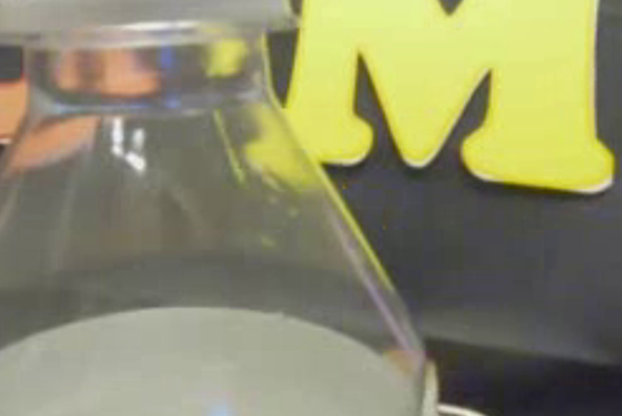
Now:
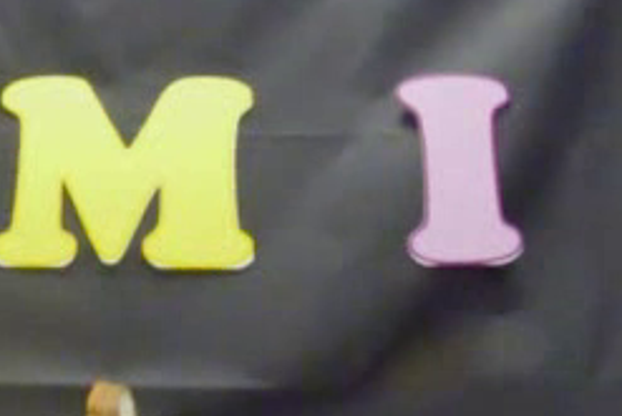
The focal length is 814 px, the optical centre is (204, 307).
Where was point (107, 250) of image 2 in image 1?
[413, 149]
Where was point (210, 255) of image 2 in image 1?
[554, 170]
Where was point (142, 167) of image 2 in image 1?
[467, 42]
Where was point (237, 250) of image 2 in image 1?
[592, 168]
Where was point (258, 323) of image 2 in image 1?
[608, 273]
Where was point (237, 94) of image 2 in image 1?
out of view
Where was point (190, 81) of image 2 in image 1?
out of view
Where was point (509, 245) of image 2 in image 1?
out of view
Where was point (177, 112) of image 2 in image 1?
out of view
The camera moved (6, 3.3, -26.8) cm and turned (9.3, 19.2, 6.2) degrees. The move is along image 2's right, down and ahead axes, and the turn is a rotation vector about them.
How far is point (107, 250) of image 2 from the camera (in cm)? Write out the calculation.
In image 1: (413, 149)
Lens distortion: too large to triangulate
Depth ≈ 99.4 cm
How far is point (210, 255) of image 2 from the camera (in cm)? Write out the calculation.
In image 1: (554, 170)
Lens distortion: too large to triangulate
Depth ≈ 99.3 cm
